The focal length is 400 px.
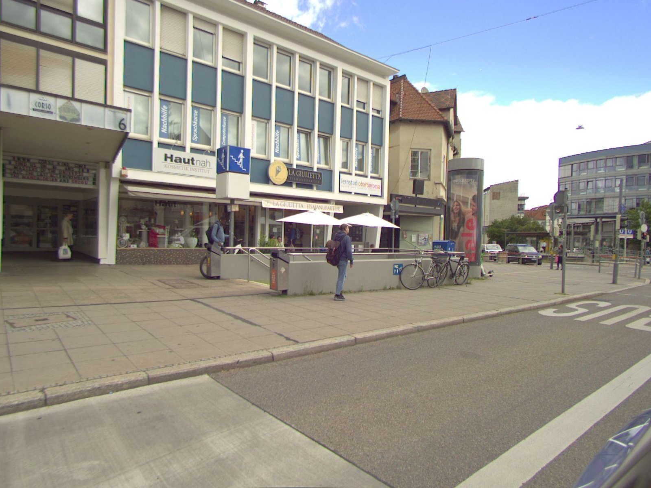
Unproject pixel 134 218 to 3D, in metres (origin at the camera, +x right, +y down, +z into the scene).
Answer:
(-8.91, -1.15, 18.21)

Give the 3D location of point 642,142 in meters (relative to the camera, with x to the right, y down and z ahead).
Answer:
(51.59, -16.03, 69.59)

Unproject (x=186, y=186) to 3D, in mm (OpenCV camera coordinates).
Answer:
(-5344, -2116, 15163)

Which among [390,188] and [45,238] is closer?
[45,238]

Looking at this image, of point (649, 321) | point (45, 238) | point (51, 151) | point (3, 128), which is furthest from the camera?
point (45, 238)

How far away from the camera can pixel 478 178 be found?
1723cm

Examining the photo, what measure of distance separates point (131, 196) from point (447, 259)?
11.5 m

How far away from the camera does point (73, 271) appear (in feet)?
34.4

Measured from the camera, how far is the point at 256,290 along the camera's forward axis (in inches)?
362

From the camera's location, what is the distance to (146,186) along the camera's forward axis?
1319cm

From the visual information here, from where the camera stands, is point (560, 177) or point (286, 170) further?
point (560, 177)

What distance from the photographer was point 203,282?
1023cm

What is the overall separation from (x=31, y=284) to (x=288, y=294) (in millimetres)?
5217

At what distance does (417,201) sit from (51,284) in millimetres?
19090

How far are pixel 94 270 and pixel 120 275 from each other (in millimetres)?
1428

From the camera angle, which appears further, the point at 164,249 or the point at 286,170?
the point at 286,170

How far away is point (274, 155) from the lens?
17.5 meters

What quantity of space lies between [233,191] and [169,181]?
13.7 feet

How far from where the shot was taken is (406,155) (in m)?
25.3

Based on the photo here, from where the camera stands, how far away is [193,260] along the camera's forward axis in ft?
50.6

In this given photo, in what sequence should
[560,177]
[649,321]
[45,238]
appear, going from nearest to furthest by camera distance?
[649,321], [45,238], [560,177]

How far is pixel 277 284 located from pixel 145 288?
2868 millimetres

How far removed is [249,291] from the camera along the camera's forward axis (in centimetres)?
907
